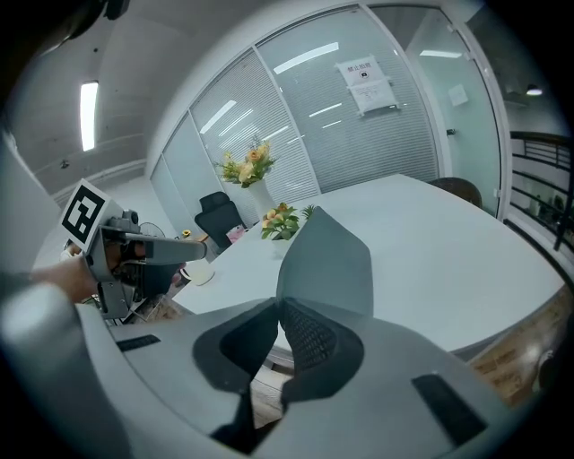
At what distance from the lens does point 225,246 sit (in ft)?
4.555

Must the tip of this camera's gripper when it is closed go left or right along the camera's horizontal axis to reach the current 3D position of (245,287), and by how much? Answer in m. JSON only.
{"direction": "left", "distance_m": 0.095}

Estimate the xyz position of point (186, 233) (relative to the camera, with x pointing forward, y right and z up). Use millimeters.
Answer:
(1417, -1180, -20)

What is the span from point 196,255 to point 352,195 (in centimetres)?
73.1

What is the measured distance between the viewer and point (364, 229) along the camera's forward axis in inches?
13.84

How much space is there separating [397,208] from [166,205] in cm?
351.4

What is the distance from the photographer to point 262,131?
3.512 feet

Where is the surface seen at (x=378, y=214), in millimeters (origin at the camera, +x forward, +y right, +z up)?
(384, 305, 55)

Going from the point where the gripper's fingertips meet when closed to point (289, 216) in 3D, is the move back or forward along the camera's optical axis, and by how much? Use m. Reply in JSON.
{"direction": "forward", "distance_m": 0.232}

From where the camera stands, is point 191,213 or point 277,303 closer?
point 277,303

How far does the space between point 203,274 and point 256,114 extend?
136.6cm

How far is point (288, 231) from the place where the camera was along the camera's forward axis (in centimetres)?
32.2

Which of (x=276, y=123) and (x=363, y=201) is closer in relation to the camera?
(x=363, y=201)

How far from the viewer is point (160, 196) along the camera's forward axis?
2.259 m

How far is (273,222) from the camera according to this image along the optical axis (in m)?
0.325

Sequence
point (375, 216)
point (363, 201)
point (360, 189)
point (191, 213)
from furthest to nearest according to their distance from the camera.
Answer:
1. point (191, 213)
2. point (360, 189)
3. point (363, 201)
4. point (375, 216)

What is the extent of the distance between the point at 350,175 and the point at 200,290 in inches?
49.05

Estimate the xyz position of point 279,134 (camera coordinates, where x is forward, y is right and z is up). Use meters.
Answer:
(1.039, -0.045, 0.862)

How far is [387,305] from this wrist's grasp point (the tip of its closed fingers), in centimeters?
16.8

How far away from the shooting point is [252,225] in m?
1.666

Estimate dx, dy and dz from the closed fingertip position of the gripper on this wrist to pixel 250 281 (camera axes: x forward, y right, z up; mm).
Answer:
(242, -84, -80)

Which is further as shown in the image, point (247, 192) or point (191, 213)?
point (191, 213)

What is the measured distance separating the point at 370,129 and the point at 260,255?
1192 millimetres

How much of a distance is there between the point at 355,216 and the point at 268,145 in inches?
14.87

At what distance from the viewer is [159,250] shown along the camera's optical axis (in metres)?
0.122

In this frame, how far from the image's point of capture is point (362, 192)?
0.655 metres

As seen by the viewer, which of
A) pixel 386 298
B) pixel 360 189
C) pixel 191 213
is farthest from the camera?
pixel 191 213
